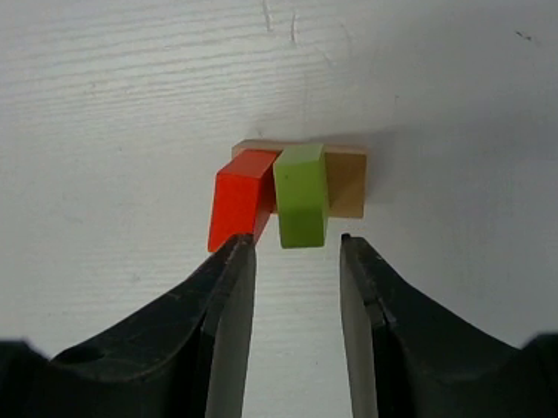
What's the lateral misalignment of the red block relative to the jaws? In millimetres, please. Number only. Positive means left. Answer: 14
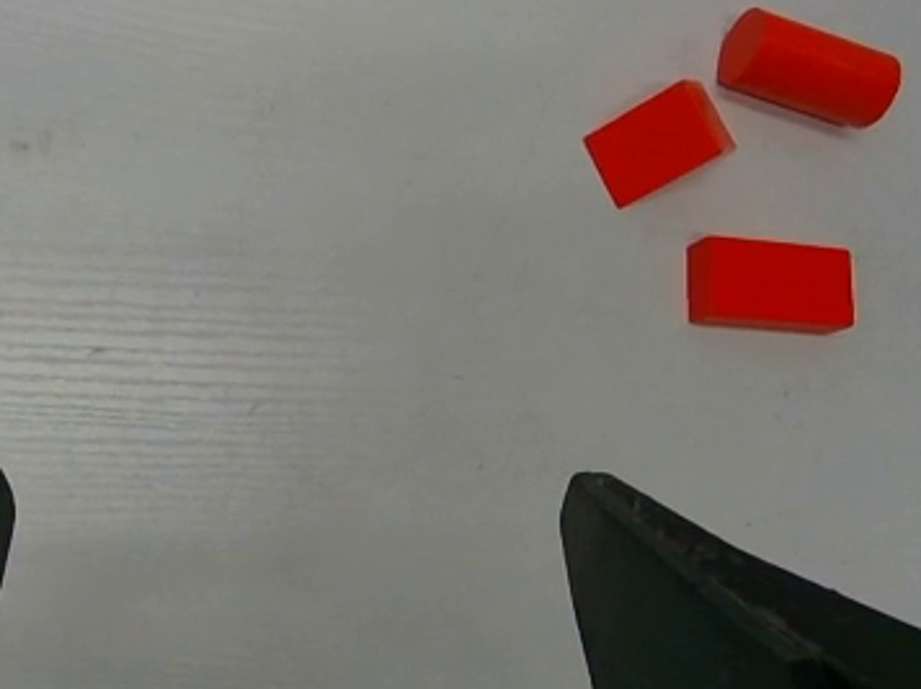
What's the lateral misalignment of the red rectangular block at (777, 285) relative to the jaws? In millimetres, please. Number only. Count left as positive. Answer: -143
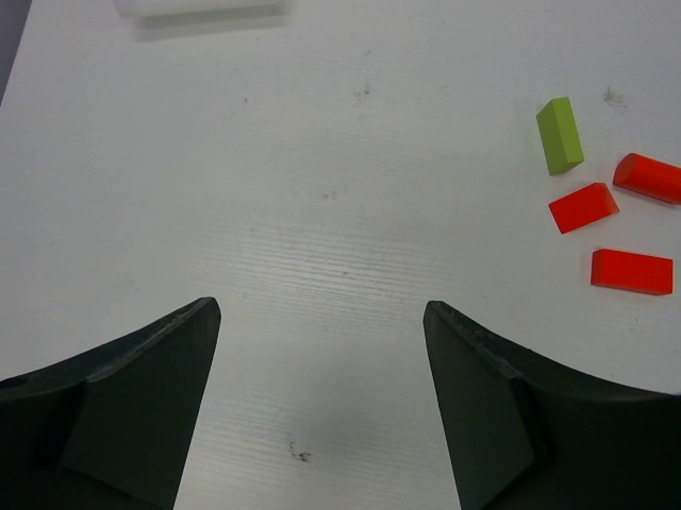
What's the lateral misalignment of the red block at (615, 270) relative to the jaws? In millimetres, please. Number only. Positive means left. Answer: -200
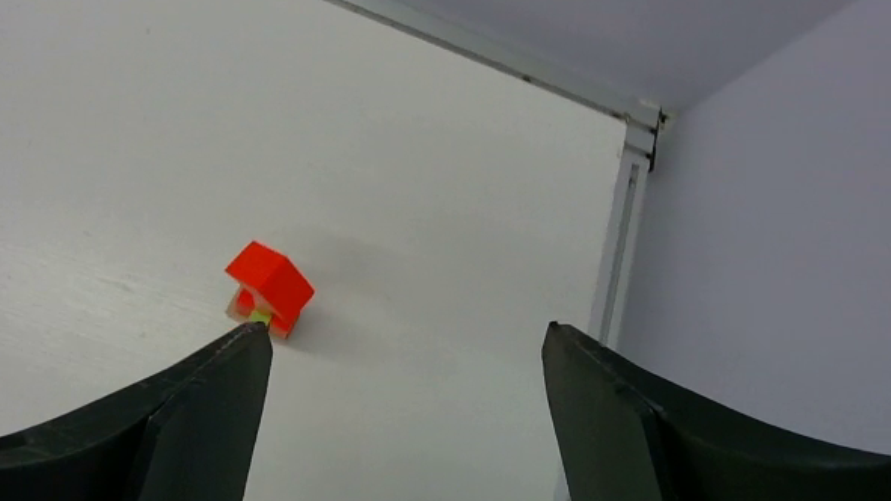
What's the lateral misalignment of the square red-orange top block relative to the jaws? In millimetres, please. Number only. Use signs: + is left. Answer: 81
